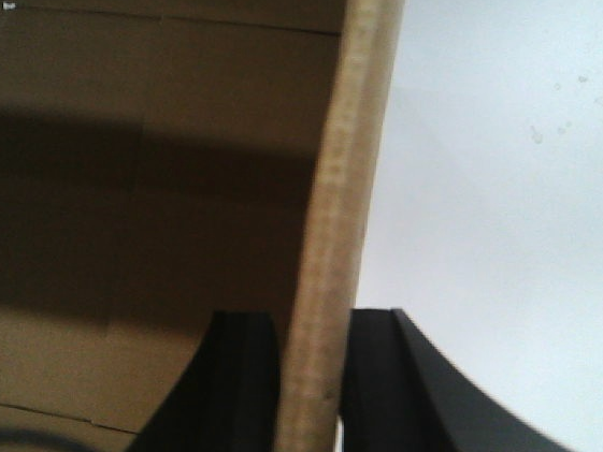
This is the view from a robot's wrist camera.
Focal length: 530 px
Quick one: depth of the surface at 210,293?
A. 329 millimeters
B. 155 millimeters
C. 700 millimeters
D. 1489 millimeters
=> A
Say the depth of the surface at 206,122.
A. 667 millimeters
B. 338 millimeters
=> B
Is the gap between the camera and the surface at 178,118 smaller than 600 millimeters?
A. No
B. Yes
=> B
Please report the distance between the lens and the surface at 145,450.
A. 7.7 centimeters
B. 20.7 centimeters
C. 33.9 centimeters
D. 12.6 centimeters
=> A
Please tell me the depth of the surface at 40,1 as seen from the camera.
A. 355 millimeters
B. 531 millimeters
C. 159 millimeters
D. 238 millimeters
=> A
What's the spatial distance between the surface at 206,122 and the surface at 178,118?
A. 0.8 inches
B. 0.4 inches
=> A
